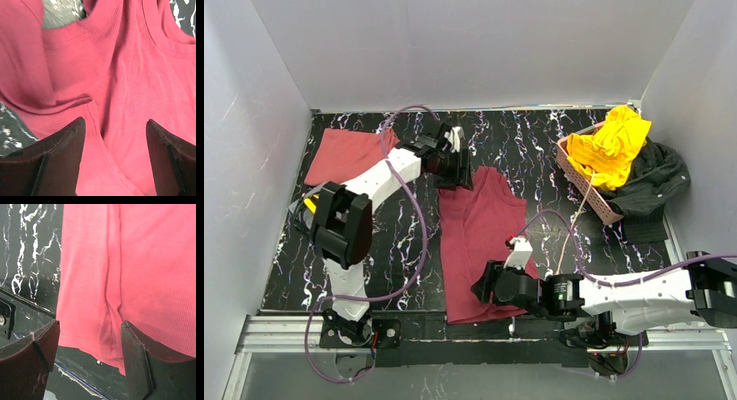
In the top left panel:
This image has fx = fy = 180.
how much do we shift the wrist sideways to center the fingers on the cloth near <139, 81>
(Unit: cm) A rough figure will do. right by 3
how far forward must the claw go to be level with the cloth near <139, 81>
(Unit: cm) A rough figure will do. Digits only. 9
